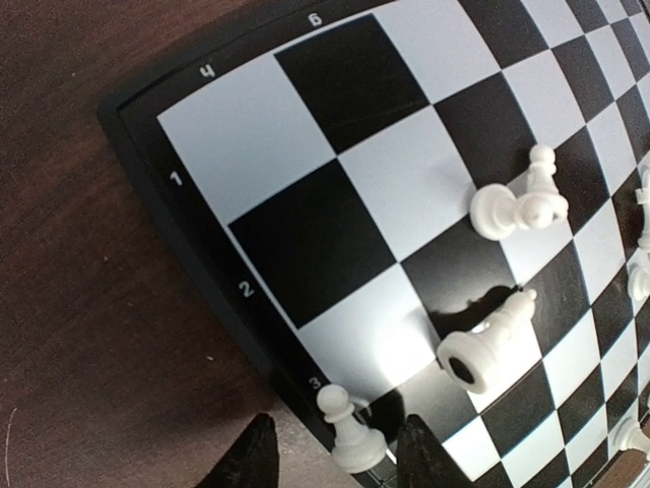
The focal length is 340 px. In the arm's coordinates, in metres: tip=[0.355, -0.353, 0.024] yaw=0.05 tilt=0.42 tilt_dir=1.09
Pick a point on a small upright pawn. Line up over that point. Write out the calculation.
Small upright pawn: at (350, 439)
Spot straight below the gripper: (337, 431)
Error right in the image ≈ 0.001 m
Error up in the image ≈ 0.005 m (as if seen from straight overhead; perspective puts the point's pixel below the landing spot)
Image right, in the arm's axes = (cos(yaw), sin(yaw)) = (cos(0.05), sin(0.05)) = (0.999, 0.050)
Image up, in the arm's axes = (-sin(yaw), cos(yaw)) = (-0.050, 0.999)
Move = error right × image right + error up × image up = 0.001 × (0.999, 0.050) + 0.005 × (-0.050, 0.999) = (0.001, 0.005) m
Goal = tip + move = (0.355, -0.353) + (0.001, 0.005) = (0.356, -0.348) m
Length of the move = √(0.001² + 0.005²) = 0.005 m
Lined up before the move (within 0.02 m)? 0.005 < 0.02, so yes
